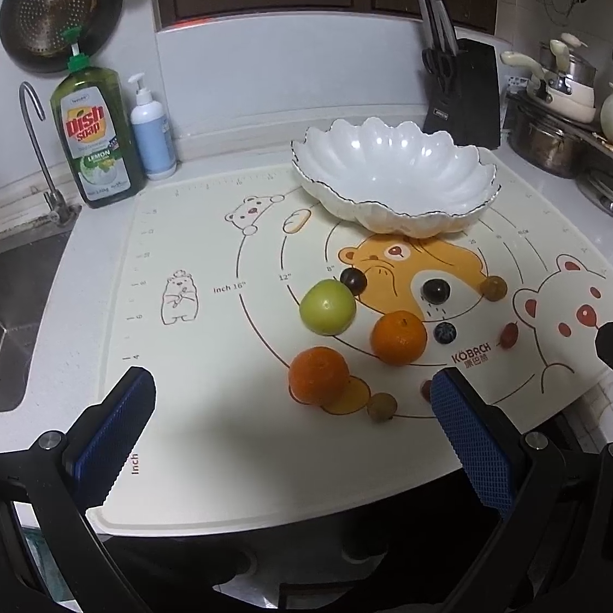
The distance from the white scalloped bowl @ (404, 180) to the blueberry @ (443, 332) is 29.2 cm.
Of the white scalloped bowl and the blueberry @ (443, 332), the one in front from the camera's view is the blueberry.
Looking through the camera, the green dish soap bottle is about 38.4 cm away.
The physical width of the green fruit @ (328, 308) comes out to 4.7 cm.
